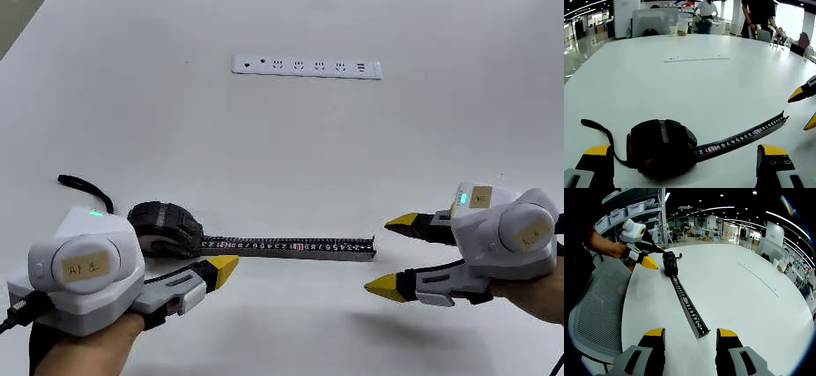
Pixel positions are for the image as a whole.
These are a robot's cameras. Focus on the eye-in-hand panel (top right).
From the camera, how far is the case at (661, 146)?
11 cm.
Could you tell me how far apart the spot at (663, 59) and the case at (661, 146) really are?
45 cm.
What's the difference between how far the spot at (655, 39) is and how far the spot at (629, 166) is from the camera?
66 cm.
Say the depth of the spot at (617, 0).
314 cm.
